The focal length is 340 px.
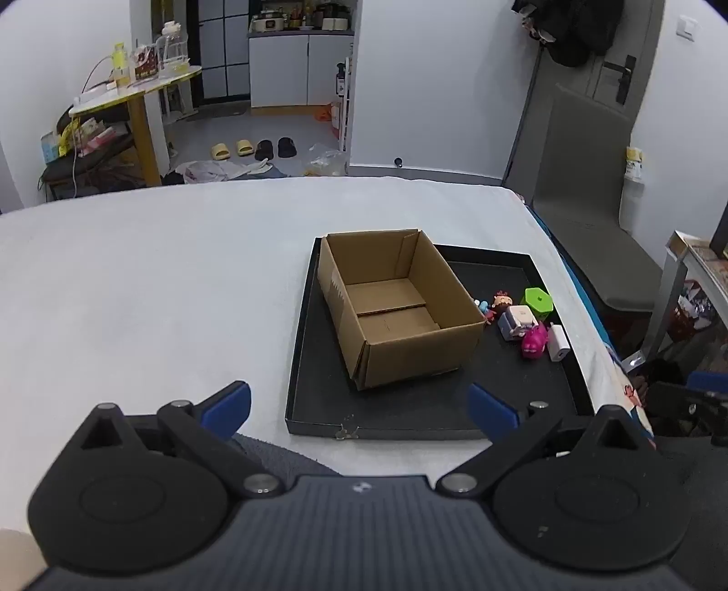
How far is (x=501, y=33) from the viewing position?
115.0 cm

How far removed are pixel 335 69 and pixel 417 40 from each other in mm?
1266

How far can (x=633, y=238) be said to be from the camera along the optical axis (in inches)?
33.28

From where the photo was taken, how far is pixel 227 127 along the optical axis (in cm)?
231.8

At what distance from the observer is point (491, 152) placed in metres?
1.699

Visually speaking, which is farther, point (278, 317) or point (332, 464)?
point (278, 317)

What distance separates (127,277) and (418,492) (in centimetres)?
67.6

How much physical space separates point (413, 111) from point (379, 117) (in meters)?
0.182

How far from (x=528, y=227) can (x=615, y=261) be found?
0.991ft

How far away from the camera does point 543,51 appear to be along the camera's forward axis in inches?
45.50

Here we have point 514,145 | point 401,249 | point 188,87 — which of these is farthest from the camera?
point 188,87

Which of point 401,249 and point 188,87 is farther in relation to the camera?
point 188,87

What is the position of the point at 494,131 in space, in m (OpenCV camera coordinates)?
(0.759, -0.923, 1.583)

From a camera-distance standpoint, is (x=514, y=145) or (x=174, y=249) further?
(x=514, y=145)

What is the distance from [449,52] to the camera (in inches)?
49.97

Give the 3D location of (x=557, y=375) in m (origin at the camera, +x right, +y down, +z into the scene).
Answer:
(0.326, 0.122, 0.471)

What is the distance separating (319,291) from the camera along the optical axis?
557mm

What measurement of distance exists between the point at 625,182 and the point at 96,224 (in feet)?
5.215

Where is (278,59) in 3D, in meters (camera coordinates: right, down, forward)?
(-0.613, -1.898, 2.143)

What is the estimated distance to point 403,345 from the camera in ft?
1.230

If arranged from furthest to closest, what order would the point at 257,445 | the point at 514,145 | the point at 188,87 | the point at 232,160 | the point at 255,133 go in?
the point at 188,87 > the point at 255,133 > the point at 232,160 > the point at 514,145 > the point at 257,445

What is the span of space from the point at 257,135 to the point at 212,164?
2.368ft

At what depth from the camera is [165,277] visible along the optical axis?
1.832 feet
